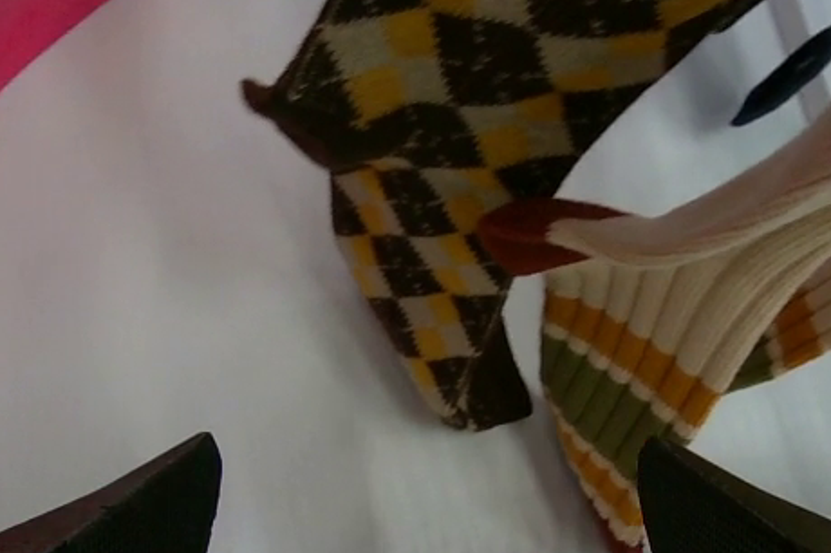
Would the tan sock at (x=660, y=304) be on the right or left hand side of a person facing the camera head-on?
left

If a hook dragged the tan sock at (x=660, y=304) horizontally until it reached the nearer side edge of the picture, would it move left or right?
right

